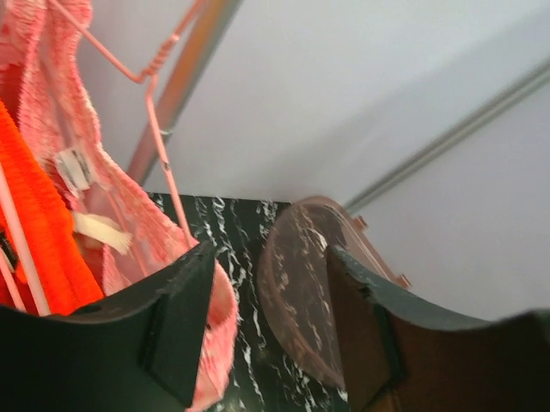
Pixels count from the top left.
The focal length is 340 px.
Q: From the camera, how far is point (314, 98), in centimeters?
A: 55.8 cm
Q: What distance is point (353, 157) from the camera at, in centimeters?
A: 77.2 cm
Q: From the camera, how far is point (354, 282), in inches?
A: 3.9 in
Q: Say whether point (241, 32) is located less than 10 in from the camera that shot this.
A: no
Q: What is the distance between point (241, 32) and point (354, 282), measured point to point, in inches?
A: 15.8 in
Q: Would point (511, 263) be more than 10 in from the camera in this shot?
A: yes
